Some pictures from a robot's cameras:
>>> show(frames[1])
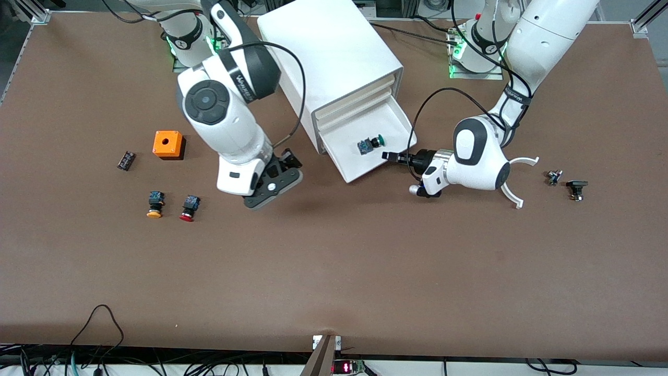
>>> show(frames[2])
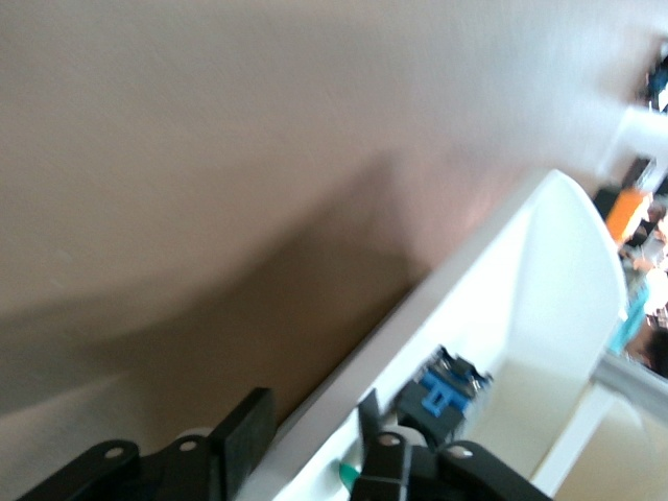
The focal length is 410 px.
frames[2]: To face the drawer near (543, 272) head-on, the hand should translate 138 mm right and 44 mm up.
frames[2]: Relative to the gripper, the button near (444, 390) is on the right.
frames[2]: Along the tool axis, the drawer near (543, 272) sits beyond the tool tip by 90 mm.
